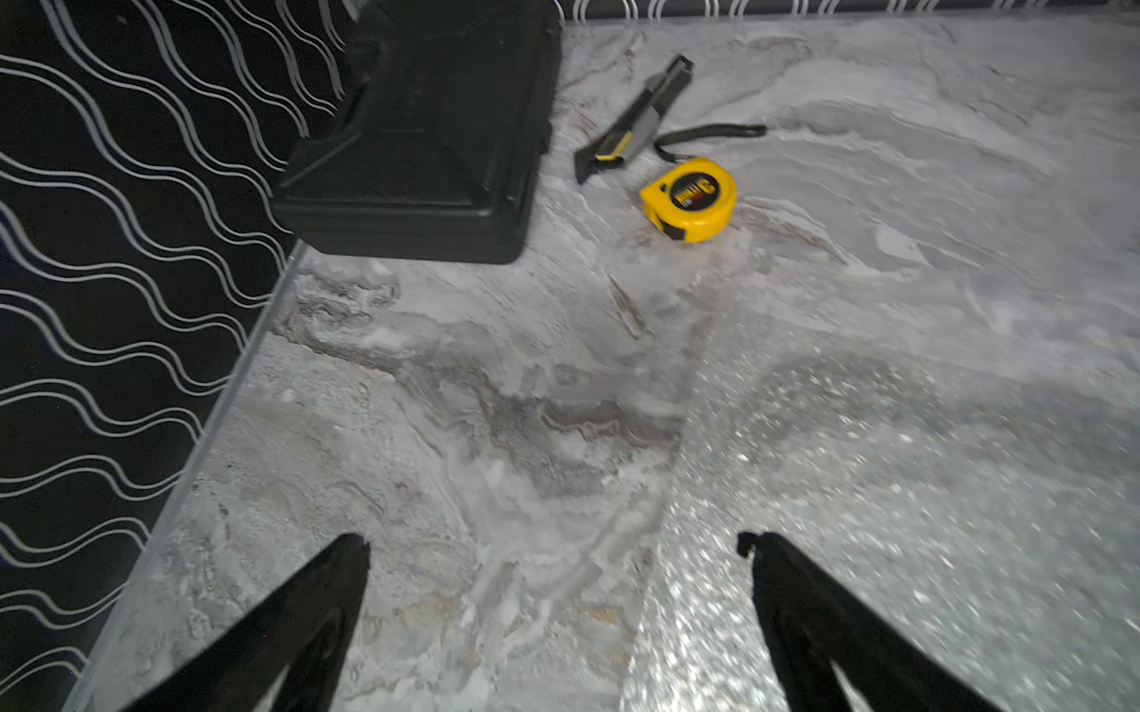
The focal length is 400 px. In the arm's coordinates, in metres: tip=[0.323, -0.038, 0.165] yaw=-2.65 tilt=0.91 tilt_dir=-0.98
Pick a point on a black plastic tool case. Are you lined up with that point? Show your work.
Black plastic tool case: at (425, 142)
Where the gripper would land if lowered vertically: (596, 549)
Offset right in the picture ≈ -0.114 m
Offset up in the picture ≈ 0.259 m
Picture right, in the arm's axes = (cos(yaw), sin(yaw)) = (cos(-2.65), sin(-2.65)) = (-0.882, -0.472)
Picture up, in the arm's axes = (-sin(yaw), cos(yaw)) = (0.472, -0.882)
Move = offset right × picture right + offset up × picture up = -0.114 × (-0.882, -0.472) + 0.259 × (0.472, -0.882) = (0.223, -0.175) m
New position = tip + move = (0.323, -0.038) + (0.223, -0.175) = (0.546, -0.213) m
Length of the move = √(0.223² + (-0.175)²) = 0.283 m
Lined up (within 0.02 m)? 0.283 ≥ 0.02, so no
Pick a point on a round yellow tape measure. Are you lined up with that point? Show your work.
Round yellow tape measure: at (689, 197)
Where the gripper would land if lowered vertically: (596, 549)
Offset right in the picture ≈ 0.078 m
Offset up in the picture ≈ 0.213 m
Picture right, in the arm's axes = (cos(yaw), sin(yaw)) = (cos(-2.65), sin(-2.65)) = (-0.882, -0.472)
Picture up, in the arm's axes = (-sin(yaw), cos(yaw)) = (0.472, -0.882)
Move = offset right × picture right + offset up × picture up = 0.078 × (-0.882, -0.472) + 0.213 × (0.472, -0.882) = (0.032, -0.225) m
New position = tip + move = (0.323, -0.038) + (0.032, -0.225) = (0.355, -0.263) m
Length of the move = √(0.032² + (-0.225)²) = 0.227 m
Lined up (within 0.02 m)? 0.227 ≥ 0.02, so no
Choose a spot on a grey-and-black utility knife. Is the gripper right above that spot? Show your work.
Grey-and-black utility knife: at (635, 118)
Where the gripper would land if lowered vertically: (596, 549)
Offset right in the picture ≈ 0.048 m
Offset up in the picture ≈ 0.307 m
Picture right, in the arm's axes = (cos(yaw), sin(yaw)) = (cos(-2.65), sin(-2.65)) = (-0.882, -0.472)
Picture up, in the arm's axes = (-sin(yaw), cos(yaw)) = (0.472, -0.882)
Move = offset right × picture right + offset up × picture up = 0.048 × (-0.882, -0.472) + 0.307 × (0.472, -0.882) = (0.103, -0.293) m
New position = tip + move = (0.323, -0.038) + (0.103, -0.293) = (0.426, -0.331) m
Length of the move = √(0.103² + (-0.293)²) = 0.311 m
Lined up (within 0.02 m)? 0.311 ≥ 0.02, so no
